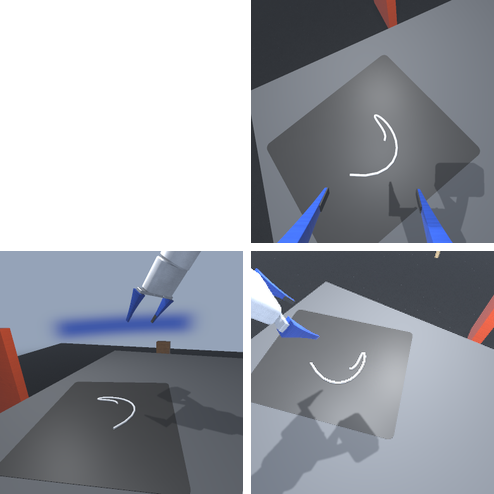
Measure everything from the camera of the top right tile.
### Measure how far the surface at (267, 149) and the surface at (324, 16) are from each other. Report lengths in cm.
It's about 186.1 cm.

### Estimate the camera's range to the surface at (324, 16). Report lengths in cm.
I'd say 183.2 cm.

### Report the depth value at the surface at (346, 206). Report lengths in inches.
15.1 in, roughly.

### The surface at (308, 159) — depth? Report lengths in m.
The camera is 0.434 m from the surface at (308, 159).

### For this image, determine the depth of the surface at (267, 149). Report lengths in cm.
It's about 46.5 cm away.

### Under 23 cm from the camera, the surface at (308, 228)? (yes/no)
yes

